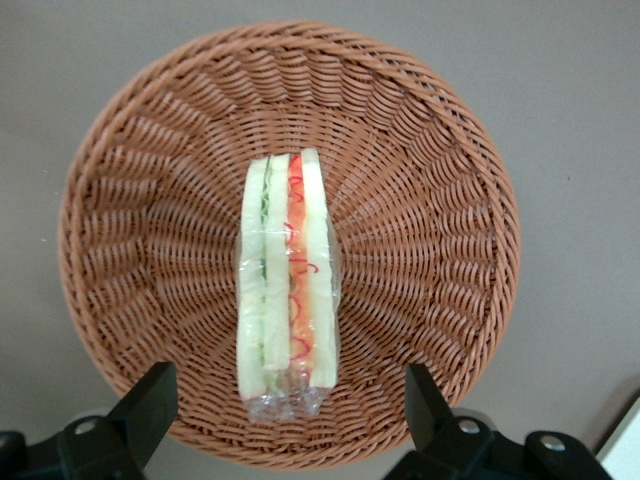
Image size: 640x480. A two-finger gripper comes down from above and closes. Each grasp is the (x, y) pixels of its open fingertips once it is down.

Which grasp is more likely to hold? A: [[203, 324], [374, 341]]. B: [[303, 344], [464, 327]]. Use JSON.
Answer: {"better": "A", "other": "finger_hits_object"}

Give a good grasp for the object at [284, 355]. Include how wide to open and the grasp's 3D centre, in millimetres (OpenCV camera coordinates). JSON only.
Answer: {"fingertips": [[213, 317], [365, 292]], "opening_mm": 82, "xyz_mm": [-18, 31, 205]}

